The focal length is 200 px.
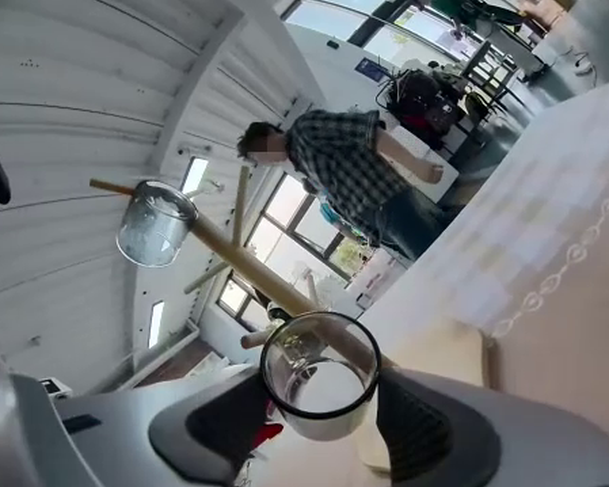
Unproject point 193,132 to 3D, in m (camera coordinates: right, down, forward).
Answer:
(-1.234, -1.246, 2.066)

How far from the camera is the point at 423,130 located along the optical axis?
8.066ft

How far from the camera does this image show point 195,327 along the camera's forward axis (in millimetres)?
4873

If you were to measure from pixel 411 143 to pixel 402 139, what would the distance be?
0.133 metres

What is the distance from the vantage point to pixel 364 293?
10.539 ft

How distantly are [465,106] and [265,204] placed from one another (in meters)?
3.806

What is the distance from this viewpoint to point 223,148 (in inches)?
104.14

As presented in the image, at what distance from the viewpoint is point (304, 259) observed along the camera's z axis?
4.024 metres

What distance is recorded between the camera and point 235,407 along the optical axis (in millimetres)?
64

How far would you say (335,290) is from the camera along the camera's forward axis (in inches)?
132.19

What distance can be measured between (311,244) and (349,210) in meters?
2.954

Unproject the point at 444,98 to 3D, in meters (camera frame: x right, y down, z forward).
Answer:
(1.725, -1.941, 2.065)

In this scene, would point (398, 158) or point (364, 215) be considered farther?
point (364, 215)

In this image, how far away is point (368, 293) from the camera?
10.431 ft

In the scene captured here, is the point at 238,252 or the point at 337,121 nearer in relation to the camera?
the point at 238,252

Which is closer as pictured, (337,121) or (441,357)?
(441,357)

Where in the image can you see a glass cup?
(322, 383)

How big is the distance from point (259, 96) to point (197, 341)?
18.069 ft
